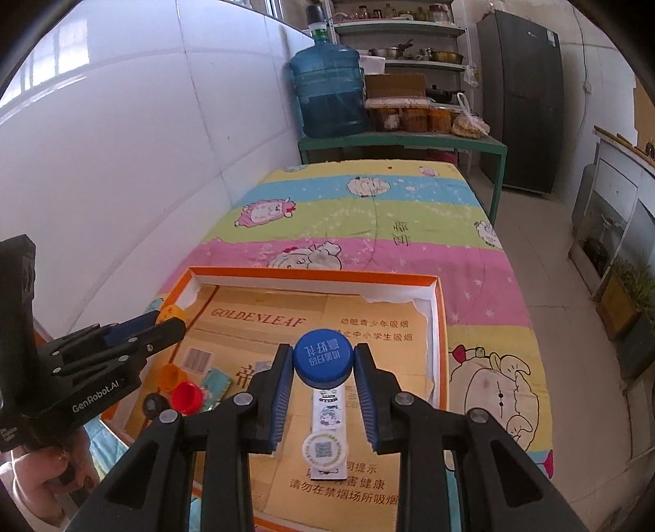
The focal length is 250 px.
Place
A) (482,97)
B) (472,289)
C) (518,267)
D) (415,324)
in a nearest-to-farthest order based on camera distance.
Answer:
(415,324)
(472,289)
(518,267)
(482,97)

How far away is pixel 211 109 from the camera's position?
15.55 inches

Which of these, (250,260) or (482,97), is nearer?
(250,260)

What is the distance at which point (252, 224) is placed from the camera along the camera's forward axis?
42.4cm

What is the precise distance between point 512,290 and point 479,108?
2.066 metres

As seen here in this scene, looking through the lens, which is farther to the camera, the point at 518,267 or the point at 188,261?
the point at 518,267

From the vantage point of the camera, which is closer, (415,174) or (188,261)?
(188,261)

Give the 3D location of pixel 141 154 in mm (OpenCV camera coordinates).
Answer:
(-285, -204, 269)

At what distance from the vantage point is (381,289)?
247 mm

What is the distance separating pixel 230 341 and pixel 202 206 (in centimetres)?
32.2

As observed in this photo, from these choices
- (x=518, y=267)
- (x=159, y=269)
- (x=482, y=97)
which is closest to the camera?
(x=159, y=269)

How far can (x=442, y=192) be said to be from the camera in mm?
417

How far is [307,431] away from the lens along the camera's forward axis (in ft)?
0.556

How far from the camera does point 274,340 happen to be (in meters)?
0.235

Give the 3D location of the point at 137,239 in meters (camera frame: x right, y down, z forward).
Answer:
(-0.282, -0.070, 0.294)

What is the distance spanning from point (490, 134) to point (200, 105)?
1.994 meters

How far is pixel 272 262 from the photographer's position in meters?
0.325

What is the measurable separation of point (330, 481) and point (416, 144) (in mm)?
967

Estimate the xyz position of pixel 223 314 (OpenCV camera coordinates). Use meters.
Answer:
(-0.116, 0.033, 0.270)

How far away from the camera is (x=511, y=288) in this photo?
23.6 cm

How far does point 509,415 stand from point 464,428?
0.149m

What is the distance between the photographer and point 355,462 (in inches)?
5.84

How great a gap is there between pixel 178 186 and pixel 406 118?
83.7 centimetres
